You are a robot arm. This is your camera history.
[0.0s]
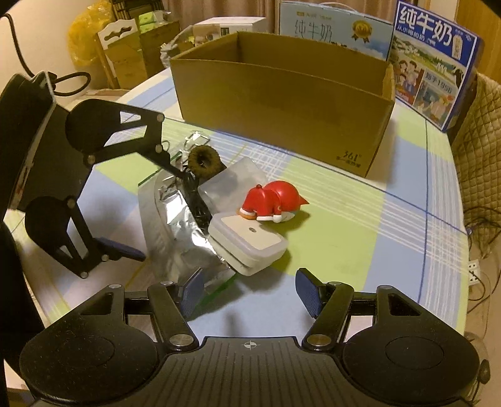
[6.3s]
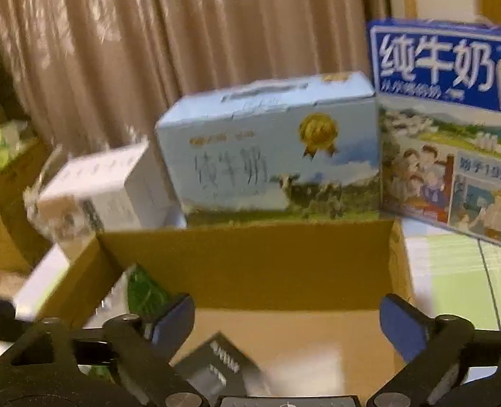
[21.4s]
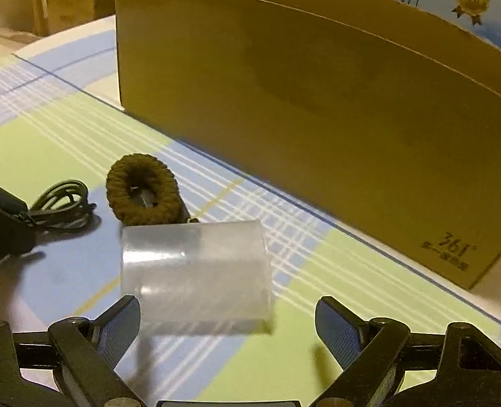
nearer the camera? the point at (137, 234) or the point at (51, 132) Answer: The point at (137, 234)
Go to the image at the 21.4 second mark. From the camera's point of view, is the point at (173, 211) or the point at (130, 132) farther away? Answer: The point at (130, 132)
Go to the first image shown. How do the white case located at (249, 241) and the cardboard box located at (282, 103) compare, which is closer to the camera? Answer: The white case
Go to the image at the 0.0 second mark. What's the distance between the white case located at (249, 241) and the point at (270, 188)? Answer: 6.9 cm
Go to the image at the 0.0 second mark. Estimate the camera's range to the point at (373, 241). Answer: 25.4 cm
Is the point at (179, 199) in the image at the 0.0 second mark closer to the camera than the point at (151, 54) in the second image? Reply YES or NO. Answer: YES
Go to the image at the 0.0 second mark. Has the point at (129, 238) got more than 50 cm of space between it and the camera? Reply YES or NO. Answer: NO
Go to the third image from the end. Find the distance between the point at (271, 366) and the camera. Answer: 4.8 cm
